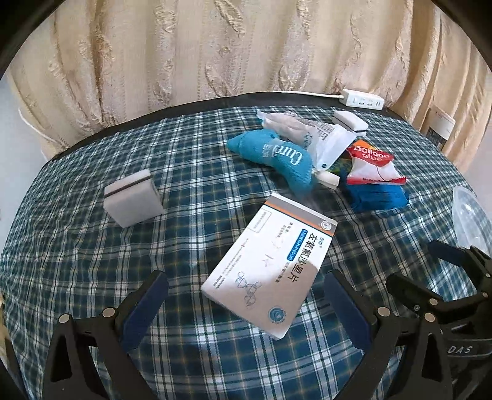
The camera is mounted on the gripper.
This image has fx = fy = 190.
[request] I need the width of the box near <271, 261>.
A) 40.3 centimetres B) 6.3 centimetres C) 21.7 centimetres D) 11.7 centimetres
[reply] B)
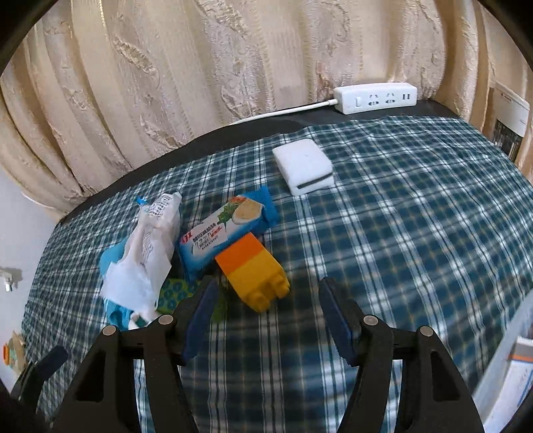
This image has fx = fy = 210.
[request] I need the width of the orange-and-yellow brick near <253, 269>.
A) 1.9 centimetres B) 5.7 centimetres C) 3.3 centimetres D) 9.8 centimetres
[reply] C)
